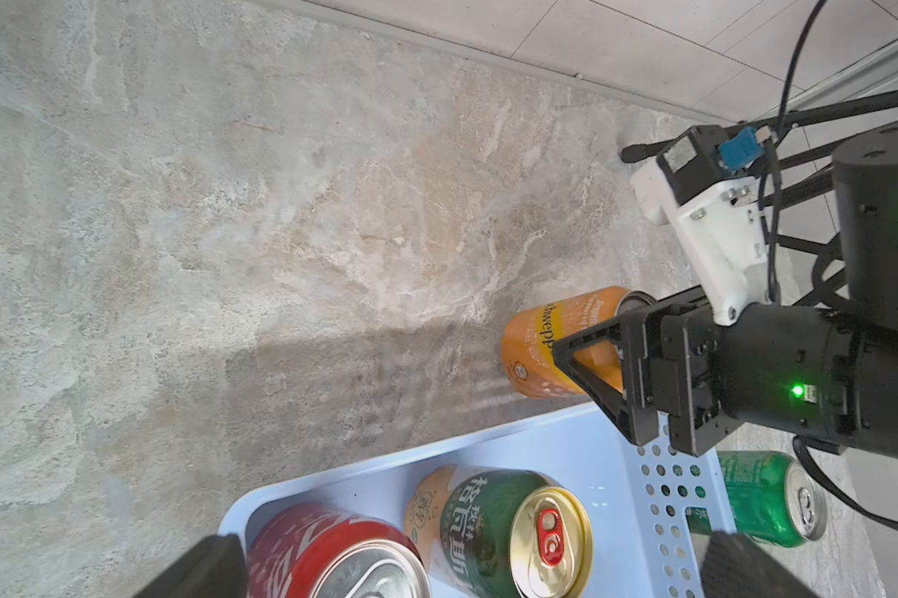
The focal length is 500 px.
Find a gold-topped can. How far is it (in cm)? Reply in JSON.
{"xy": [500, 528], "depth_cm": 23.6}
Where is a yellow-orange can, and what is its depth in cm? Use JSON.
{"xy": [550, 322], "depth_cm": 34.4}
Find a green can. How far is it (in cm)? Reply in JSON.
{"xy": [776, 500], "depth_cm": 36.0}
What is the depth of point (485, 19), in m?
0.457
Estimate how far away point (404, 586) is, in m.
0.202
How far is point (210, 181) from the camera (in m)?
0.309
